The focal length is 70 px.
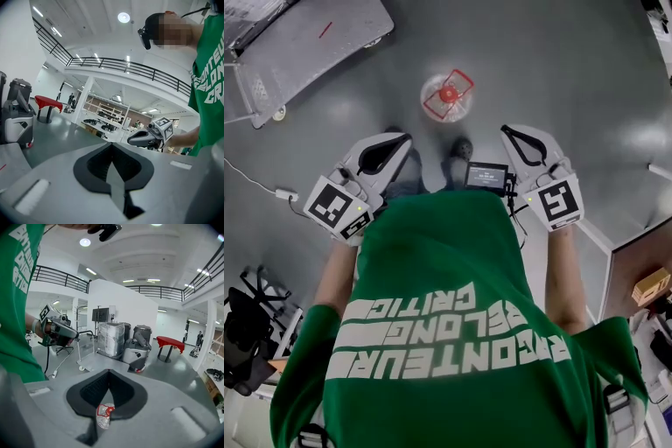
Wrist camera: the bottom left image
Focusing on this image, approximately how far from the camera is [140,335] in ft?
4.95

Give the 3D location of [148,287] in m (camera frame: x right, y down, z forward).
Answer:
(2.330, -3.062, 3.380)

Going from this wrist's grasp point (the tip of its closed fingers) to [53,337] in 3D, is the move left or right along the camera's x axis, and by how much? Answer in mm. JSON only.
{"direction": "left", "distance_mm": 210}

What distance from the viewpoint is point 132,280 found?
5395 millimetres

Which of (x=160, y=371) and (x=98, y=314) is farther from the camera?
(x=98, y=314)

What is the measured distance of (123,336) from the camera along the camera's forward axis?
1.81m

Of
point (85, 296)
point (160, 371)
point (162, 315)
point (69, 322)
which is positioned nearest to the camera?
point (160, 371)

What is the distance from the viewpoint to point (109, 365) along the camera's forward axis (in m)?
1.36

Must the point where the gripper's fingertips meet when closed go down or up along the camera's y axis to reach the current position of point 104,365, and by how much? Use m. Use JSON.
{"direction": "down", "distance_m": 0.582}

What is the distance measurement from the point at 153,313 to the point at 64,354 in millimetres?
3492

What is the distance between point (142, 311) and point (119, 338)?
69.05 inches

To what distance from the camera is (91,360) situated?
1449 mm

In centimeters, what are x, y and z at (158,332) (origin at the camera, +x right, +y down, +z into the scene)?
(353.7, -25.7, 447.6)

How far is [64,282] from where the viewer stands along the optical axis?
2.36 meters

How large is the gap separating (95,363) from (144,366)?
3.934 ft

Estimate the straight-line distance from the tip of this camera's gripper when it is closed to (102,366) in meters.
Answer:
1.35

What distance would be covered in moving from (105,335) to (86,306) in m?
5.57

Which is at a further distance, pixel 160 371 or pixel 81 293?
pixel 81 293

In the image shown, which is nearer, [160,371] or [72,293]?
[160,371]

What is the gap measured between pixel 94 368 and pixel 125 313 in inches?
98.72

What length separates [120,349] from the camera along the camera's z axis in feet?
5.79

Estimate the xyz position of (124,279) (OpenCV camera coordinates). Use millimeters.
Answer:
(1389, -6087, 5896)

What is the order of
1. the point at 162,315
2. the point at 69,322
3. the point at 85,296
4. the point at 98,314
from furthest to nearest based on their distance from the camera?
1. the point at 162,315
2. the point at 85,296
3. the point at 98,314
4. the point at 69,322

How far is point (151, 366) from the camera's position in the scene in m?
1.66

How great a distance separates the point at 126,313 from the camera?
2835mm

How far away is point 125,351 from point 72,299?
15.407 ft

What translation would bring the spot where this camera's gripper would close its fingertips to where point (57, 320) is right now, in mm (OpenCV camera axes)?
(-197, -116, 99)
